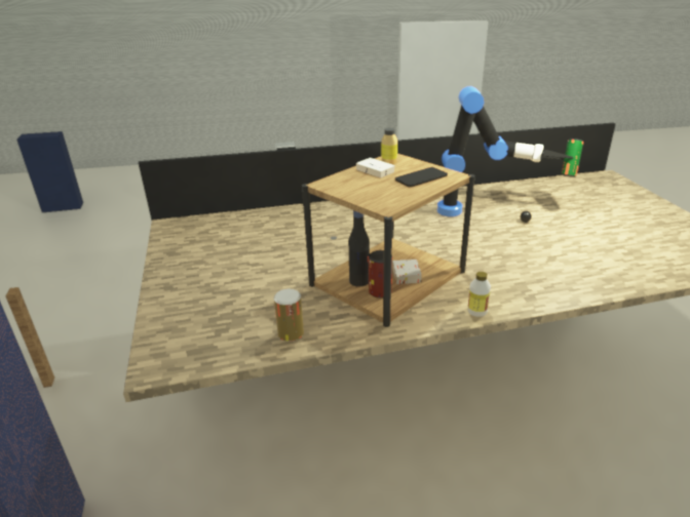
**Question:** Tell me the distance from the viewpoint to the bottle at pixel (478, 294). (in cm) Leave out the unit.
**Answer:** 140

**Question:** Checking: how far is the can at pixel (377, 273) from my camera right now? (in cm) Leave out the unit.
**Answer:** 145

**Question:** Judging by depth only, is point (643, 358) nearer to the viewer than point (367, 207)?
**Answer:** no

